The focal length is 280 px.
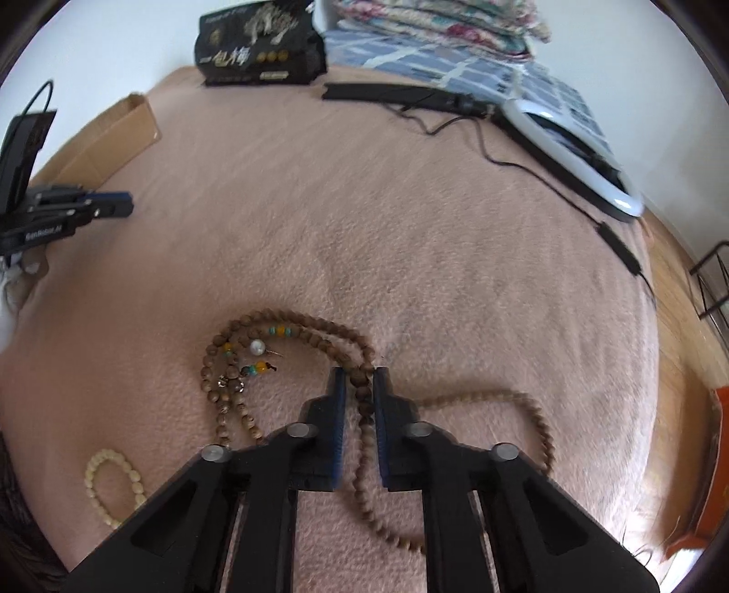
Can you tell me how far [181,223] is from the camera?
0.182 metres

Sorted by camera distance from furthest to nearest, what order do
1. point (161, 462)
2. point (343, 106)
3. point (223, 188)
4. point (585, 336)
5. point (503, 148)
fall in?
1. point (343, 106)
2. point (503, 148)
3. point (223, 188)
4. point (585, 336)
5. point (161, 462)

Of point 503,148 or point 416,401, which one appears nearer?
point 416,401

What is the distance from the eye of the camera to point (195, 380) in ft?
0.430

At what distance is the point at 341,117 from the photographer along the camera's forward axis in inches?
10.03

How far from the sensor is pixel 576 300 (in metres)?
0.161

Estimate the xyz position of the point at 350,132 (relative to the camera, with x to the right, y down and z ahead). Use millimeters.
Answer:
(-8, -165, 238)

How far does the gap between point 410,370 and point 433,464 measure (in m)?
0.078

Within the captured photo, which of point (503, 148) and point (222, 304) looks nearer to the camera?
point (222, 304)

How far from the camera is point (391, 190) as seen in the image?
0.651 feet

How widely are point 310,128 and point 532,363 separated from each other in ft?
0.916

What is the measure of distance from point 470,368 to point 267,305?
0.117m

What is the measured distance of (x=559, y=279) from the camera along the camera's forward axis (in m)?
0.168

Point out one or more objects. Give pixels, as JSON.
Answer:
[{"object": "long brown wooden bead necklace", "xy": [292, 317]}, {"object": "cream bead bracelet", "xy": [107, 453]}]

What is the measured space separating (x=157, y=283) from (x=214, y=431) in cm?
10.8

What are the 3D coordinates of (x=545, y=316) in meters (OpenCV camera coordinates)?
(0.123, 0.009, 0.154)

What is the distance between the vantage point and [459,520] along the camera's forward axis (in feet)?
0.137

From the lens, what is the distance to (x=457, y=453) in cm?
6.4
